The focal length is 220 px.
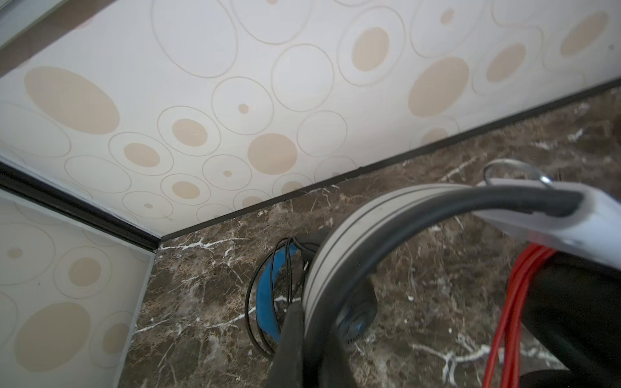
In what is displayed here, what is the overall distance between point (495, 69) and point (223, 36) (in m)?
0.45

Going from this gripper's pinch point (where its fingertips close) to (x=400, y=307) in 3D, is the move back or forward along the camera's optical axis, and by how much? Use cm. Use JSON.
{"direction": "forward", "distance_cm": 23.2}

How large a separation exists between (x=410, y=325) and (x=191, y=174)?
481 millimetres

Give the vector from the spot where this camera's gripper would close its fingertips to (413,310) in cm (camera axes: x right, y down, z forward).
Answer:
(15.5, 10.9, 22.5)

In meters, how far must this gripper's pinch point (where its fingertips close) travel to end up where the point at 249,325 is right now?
0.36

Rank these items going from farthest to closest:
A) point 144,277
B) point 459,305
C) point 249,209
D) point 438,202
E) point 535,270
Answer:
point 144,277 → point 249,209 → point 459,305 → point 535,270 → point 438,202

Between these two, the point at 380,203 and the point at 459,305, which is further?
the point at 459,305

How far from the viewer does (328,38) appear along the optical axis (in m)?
0.31

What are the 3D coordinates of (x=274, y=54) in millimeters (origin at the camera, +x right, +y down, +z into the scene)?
(-50, -192, 320)

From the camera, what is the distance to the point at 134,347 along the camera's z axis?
44.8 centimetres

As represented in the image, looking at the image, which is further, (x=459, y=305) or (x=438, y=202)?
(x=459, y=305)

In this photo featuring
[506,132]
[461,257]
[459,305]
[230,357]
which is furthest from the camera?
[506,132]

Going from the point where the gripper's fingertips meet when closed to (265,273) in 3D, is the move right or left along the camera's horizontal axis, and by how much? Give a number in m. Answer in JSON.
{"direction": "left", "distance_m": 0.074}

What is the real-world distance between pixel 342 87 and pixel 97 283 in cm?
65.2

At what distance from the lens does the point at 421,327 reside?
30.6 centimetres

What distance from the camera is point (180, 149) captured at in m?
0.42

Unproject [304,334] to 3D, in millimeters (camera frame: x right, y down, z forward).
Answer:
(-1, 41, 67)

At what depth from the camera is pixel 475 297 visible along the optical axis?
0.30 metres

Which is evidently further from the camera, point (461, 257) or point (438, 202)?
point (461, 257)

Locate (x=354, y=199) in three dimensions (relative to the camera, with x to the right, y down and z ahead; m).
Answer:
(0.096, 0.012, 0.447)

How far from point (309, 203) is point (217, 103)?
0.25 m

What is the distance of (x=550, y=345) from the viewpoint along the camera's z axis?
12.7 cm

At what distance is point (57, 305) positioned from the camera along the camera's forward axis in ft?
1.38

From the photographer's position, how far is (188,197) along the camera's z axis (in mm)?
522

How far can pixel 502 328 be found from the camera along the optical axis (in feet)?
0.41

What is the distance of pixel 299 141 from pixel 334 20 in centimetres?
20.0

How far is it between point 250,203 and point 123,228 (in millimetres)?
321
